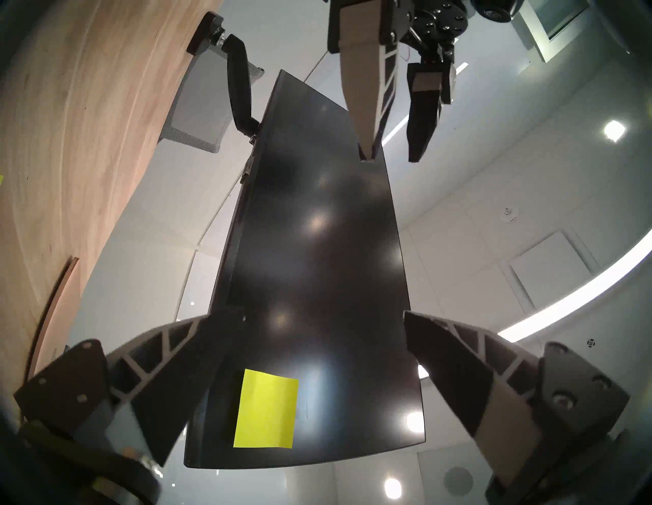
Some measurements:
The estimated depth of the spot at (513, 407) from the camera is 0.05 m.
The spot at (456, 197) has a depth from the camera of 2.47 m.
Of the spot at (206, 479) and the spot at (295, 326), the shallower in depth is the spot at (295, 326).
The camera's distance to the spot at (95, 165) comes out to 0.31 m.
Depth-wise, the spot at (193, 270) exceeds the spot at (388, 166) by 0.34 m.
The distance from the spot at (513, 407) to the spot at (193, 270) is 2.92 m.
